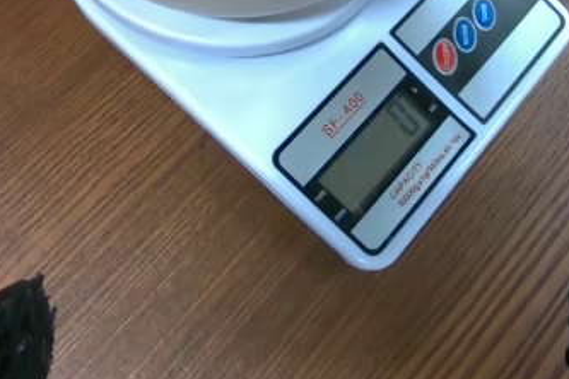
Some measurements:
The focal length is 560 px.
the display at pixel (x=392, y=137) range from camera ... 22.3 centimetres
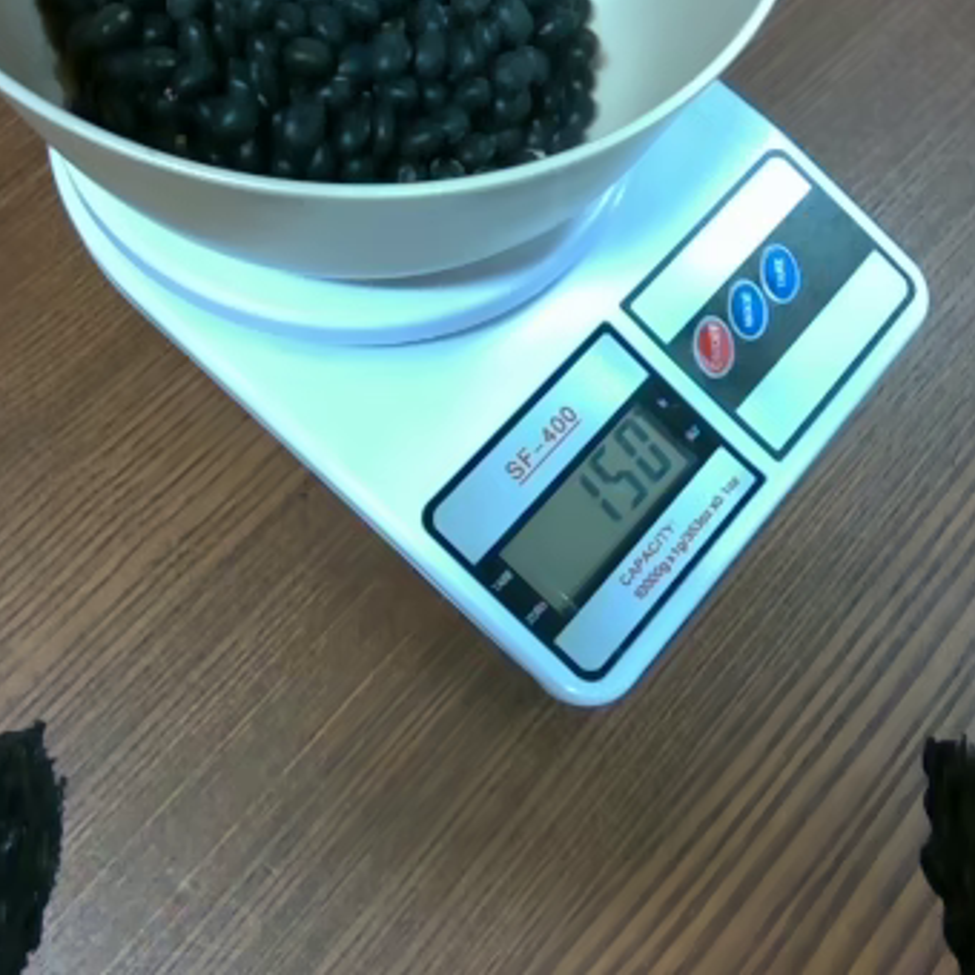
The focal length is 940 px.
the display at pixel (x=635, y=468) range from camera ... 22.4 centimetres
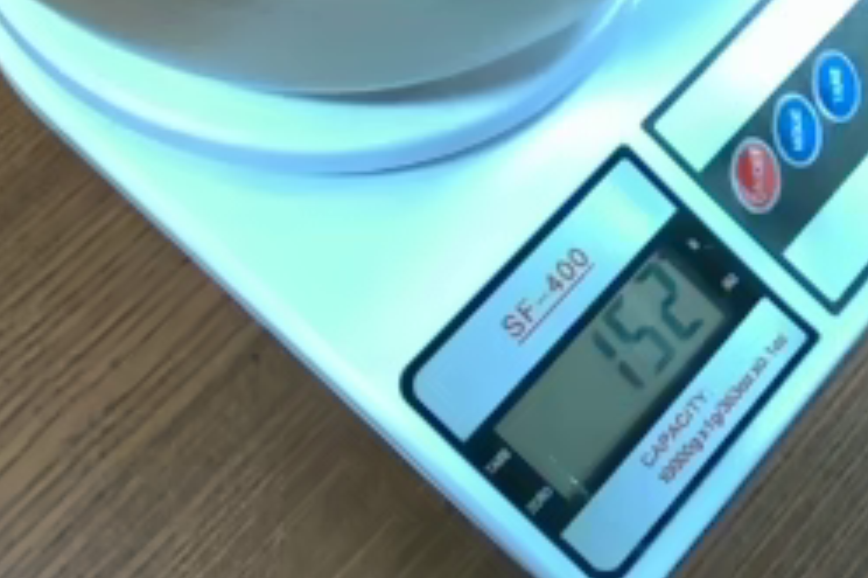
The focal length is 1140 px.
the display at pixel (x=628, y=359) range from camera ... 22.1 centimetres
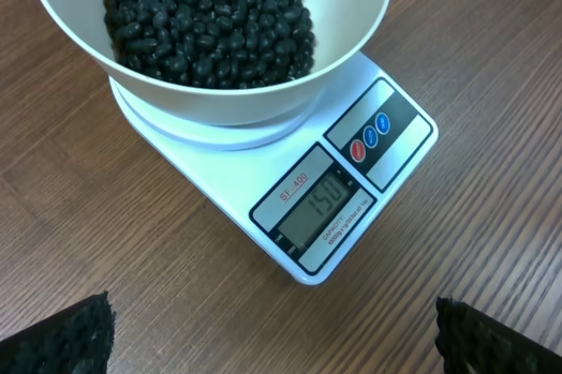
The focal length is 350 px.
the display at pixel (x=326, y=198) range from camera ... 22.3 centimetres
